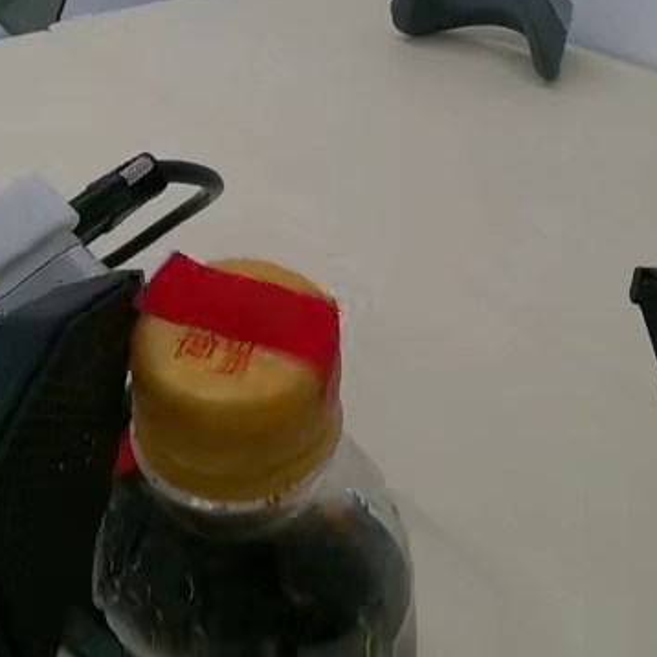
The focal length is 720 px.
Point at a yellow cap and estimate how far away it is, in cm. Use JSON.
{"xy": [239, 421], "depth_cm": 8.5}
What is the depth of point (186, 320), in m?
0.091
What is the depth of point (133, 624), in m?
0.106
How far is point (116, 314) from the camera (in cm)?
8.9
